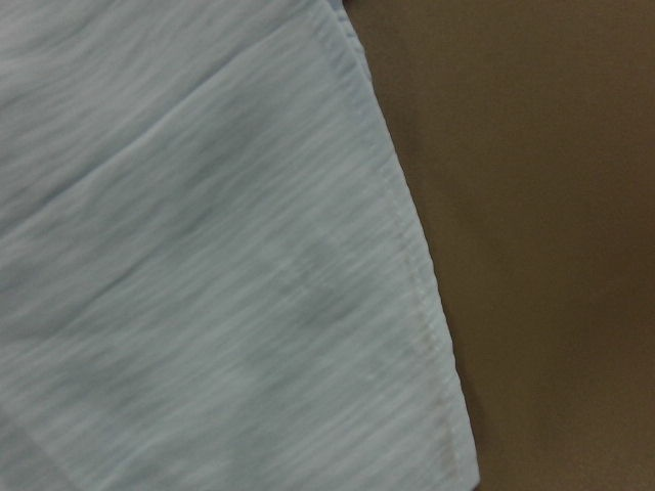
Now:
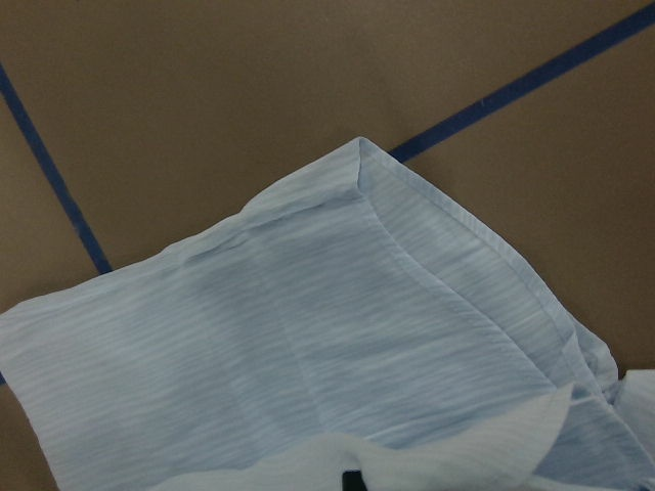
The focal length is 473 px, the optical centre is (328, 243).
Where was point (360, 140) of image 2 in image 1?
out of view
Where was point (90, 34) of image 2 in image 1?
out of view
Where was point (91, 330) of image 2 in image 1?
out of view
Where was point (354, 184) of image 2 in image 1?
out of view
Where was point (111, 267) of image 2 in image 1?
out of view
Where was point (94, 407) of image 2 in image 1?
out of view
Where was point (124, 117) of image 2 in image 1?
out of view
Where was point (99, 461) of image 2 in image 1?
out of view
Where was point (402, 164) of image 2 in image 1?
out of view
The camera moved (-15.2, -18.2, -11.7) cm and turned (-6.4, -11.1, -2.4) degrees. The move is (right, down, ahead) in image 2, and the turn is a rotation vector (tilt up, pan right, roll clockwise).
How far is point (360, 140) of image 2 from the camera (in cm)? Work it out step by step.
In image 1: out of view, so can't triangulate
Depth ≈ 26.8 cm
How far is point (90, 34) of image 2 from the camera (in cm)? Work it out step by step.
In image 1: out of view, so can't triangulate
Depth ≈ 29.5 cm
